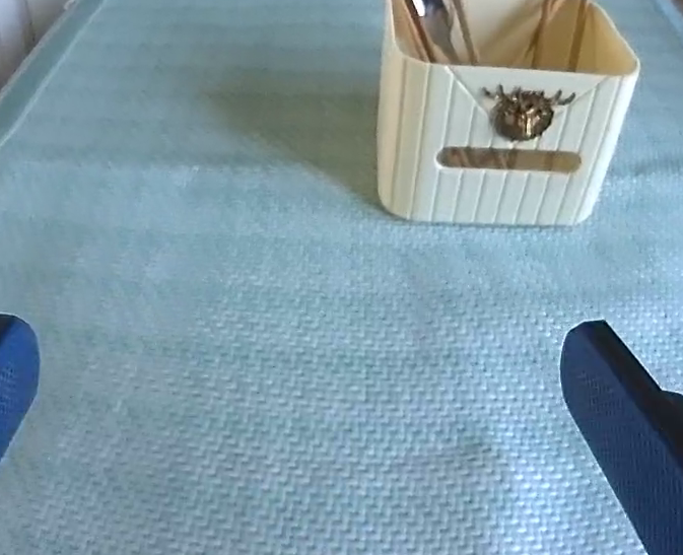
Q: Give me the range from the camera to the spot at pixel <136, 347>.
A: 35.8 cm
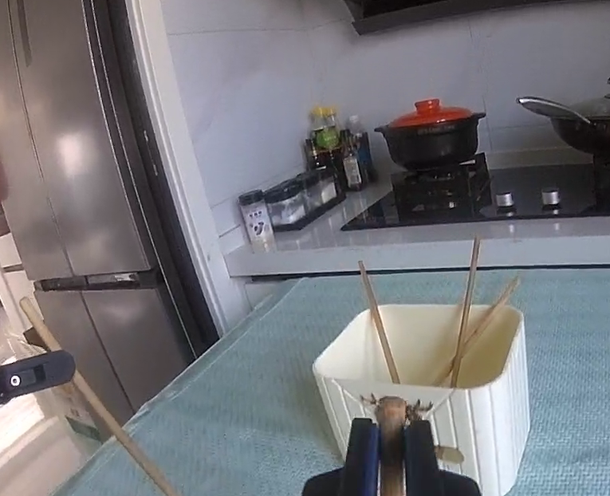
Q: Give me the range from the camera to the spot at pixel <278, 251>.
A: 101.6 cm
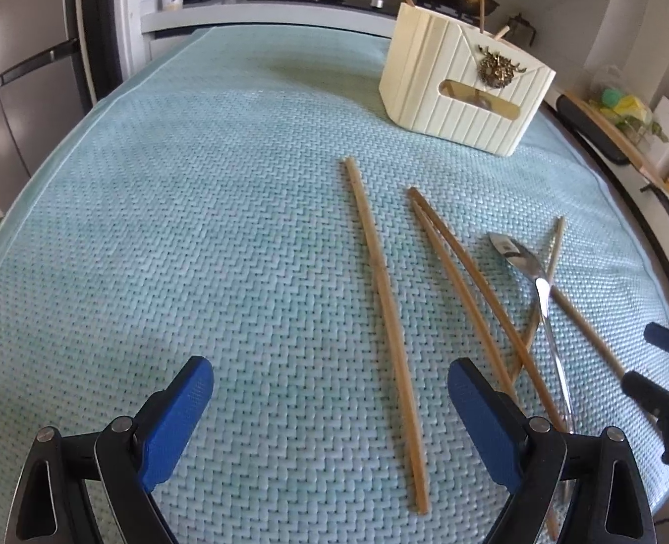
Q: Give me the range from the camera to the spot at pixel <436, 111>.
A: 26.2 cm
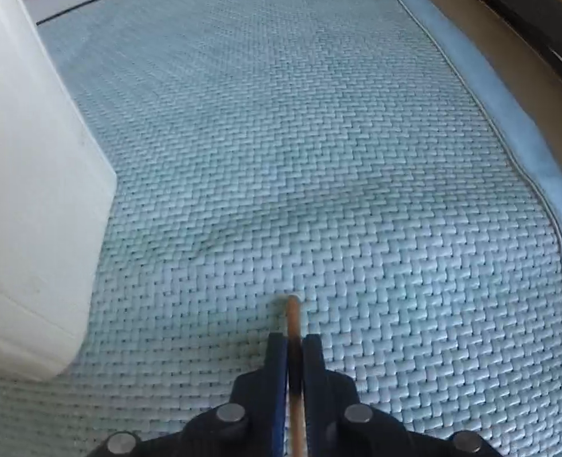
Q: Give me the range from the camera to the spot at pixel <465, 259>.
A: 13.5 cm
